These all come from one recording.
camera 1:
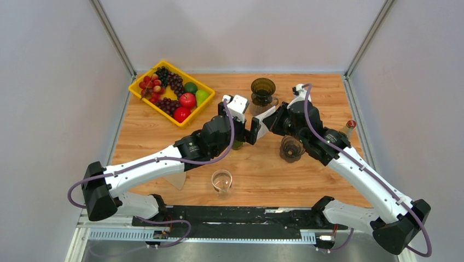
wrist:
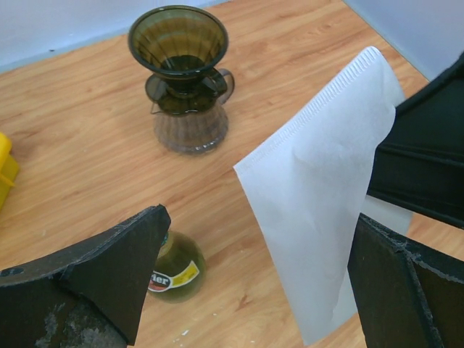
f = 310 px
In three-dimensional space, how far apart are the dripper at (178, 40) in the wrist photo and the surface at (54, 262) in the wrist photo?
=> 34.9 centimeters or so.
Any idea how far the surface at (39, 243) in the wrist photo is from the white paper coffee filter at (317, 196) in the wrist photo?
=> That's roughly 38.4 centimeters.
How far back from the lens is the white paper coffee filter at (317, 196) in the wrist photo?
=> Somewhere near 15.8 centimeters.
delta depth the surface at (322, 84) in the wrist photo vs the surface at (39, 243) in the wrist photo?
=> It's 14.3 centimeters farther away.
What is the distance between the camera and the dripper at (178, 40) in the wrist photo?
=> 38.1 centimeters.
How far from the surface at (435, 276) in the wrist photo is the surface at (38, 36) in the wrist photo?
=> approx 65.1 centimeters
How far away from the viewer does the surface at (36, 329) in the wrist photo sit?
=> Close to 6.6 centimeters.
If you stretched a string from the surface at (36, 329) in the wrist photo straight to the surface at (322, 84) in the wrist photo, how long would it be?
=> Best guess: 55.6 centimeters.
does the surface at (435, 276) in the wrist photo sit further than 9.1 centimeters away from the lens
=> No.
